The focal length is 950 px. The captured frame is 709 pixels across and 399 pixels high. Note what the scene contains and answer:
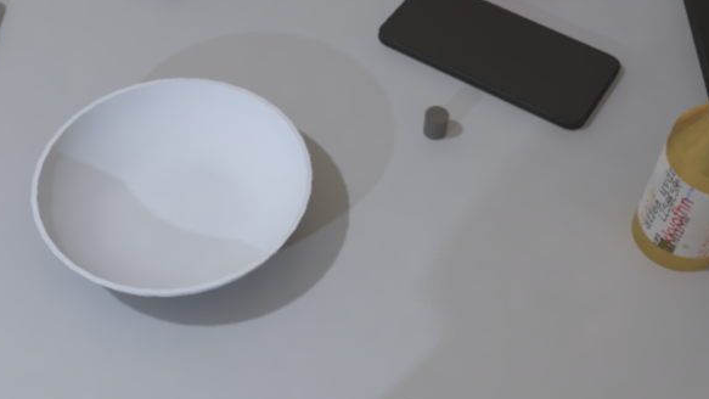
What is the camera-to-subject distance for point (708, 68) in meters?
0.661

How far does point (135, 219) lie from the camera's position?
0.577m

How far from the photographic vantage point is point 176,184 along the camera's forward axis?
0.595 meters

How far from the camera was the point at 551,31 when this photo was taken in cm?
68.2

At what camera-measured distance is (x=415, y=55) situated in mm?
668

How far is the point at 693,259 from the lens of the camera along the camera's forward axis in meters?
0.557

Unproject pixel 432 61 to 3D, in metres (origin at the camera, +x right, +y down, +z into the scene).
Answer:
(0.054, -0.096, 0.663)

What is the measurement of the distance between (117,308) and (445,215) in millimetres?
204

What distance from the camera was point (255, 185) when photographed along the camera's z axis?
59.2 cm

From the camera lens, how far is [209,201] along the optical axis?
1.926 feet

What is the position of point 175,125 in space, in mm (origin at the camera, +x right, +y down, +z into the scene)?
(-114, -47, 611)

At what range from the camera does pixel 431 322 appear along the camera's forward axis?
542mm

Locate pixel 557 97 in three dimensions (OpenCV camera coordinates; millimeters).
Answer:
(137, -69, 642)
